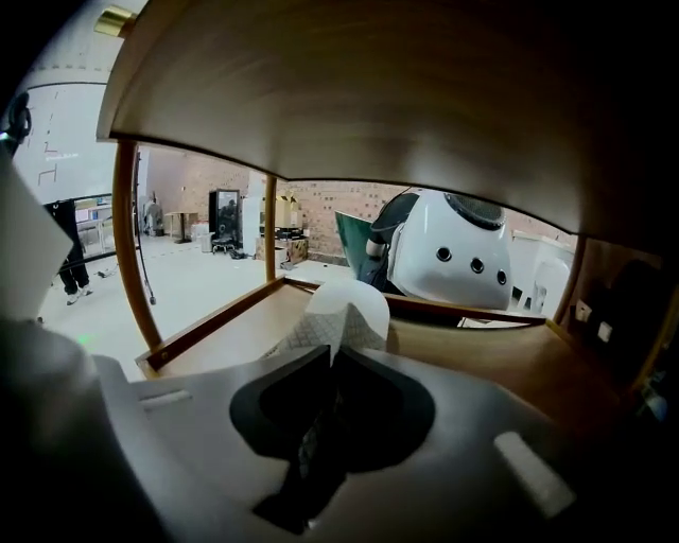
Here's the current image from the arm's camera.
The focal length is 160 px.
**Please report the distance between the lens and point (x=189, y=238). I need it in metres. Tell me briefly.**
The distance between the lens and point (x=189, y=238) is 3.071 m.

**Farther one, point (x=236, y=342) or point (x=245, y=254)? Use a full sentence.**
Of point (x=236, y=342) and point (x=245, y=254), the camera is farther from point (x=245, y=254).

**I'm trying to tell which is farther from the camera, point (x=346, y=234) or point (x=251, y=347). Use a full sentence.**
Depth comparison of point (x=346, y=234) and point (x=251, y=347): the farther is point (x=346, y=234).

**If you measured from the camera, would point (x=219, y=300) or point (x=258, y=163) be closer? Use a full sentence.**
When point (x=219, y=300) and point (x=258, y=163) are compared by distance to the camera, the closer is point (x=258, y=163).

**What's the length of the vector from point (x=346, y=234) to point (x=251, y=347), in metres? Tell me briefly.**
From point (x=346, y=234) to point (x=251, y=347) it is 1.258 m.

**Give me the direct distance from point (x=189, y=238) to point (x=258, y=163). I need it in metres. Tell me briefly.**
distance from point (x=189, y=238) to point (x=258, y=163) is roughly 4.536 m

